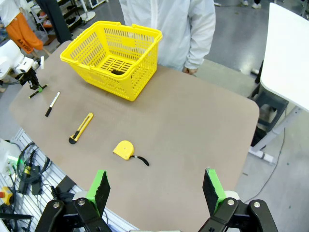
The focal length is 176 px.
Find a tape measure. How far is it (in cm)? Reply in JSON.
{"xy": [124, 149], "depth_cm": 56.7}
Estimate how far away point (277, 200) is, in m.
1.159
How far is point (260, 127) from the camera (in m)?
1.503
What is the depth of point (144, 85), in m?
0.685
